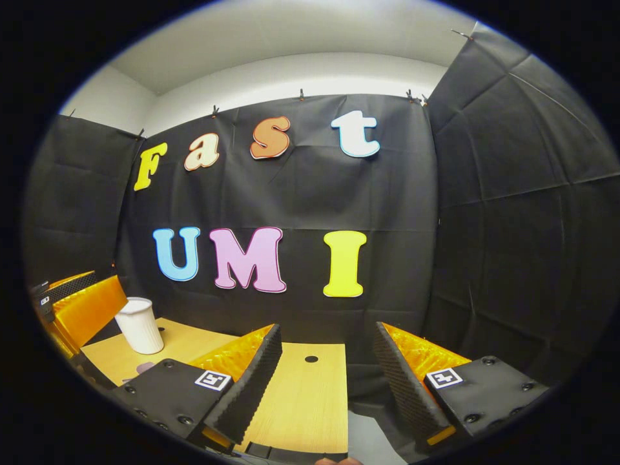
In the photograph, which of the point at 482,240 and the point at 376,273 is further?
the point at 376,273

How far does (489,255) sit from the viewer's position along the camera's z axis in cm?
47.8

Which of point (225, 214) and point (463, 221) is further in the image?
point (225, 214)

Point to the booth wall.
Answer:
[516,213]

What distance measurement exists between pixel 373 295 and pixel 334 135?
899 millimetres

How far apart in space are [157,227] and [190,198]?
36.2 centimetres

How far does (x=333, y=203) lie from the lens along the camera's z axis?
0.924 meters

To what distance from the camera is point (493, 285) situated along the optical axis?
1.419ft

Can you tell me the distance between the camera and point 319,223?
3.054 feet

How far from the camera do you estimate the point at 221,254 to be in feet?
3.277

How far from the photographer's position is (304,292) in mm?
929

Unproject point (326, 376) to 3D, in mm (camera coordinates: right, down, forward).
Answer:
(52, 634, 617)

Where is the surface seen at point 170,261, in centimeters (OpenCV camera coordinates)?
(-87.0, 19.8, 106.5)

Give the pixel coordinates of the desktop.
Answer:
[303, 400]

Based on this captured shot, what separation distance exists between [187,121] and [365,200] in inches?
55.54

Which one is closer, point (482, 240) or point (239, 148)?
point (482, 240)

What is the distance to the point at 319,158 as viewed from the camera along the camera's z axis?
0.941m

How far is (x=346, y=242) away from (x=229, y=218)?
0.595 m

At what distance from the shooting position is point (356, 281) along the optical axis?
891 mm

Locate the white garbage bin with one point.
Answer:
[139, 325]
